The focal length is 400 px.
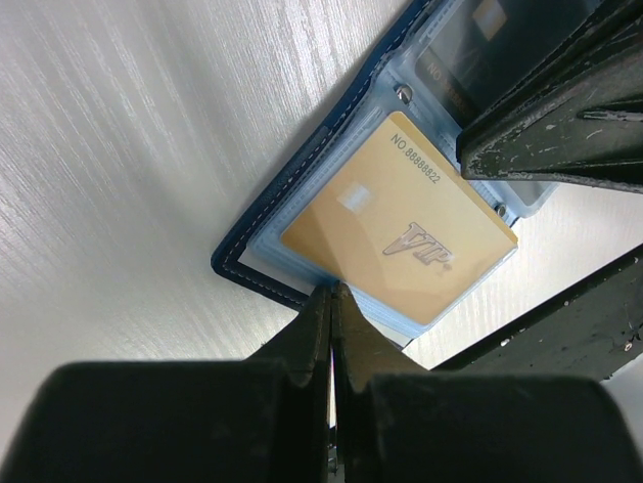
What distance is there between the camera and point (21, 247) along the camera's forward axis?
0.105 m

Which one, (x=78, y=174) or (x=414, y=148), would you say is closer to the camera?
(x=78, y=174)

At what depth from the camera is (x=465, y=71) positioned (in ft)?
0.401

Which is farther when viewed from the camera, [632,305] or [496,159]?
[632,305]

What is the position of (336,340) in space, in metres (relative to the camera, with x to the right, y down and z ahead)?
(0.004, 0.023, 0.092)

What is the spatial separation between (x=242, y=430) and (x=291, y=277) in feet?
0.353

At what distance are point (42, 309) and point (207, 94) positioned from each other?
7.8cm

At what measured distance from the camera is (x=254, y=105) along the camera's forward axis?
0.363ft

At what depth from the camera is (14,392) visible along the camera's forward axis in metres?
0.125

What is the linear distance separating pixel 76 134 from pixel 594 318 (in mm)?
293

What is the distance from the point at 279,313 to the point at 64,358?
0.070 m

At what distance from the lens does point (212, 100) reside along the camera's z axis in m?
0.106

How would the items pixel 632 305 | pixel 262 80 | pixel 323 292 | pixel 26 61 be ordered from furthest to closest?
pixel 632 305, pixel 323 292, pixel 262 80, pixel 26 61

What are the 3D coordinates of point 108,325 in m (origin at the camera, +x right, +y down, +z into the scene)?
(-0.067, 0.027, 0.126)

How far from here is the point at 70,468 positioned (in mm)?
29

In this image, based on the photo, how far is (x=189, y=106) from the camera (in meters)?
0.104

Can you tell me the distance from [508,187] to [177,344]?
0.132m

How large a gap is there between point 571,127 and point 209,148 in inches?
3.95

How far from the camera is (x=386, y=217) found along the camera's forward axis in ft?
0.440

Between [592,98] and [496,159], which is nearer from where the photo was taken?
[592,98]

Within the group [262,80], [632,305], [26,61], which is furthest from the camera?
[632,305]

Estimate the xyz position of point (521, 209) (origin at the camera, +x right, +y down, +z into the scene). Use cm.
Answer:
(7.7, -1.2, 15.1)

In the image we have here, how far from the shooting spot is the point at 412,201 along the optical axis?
133 mm
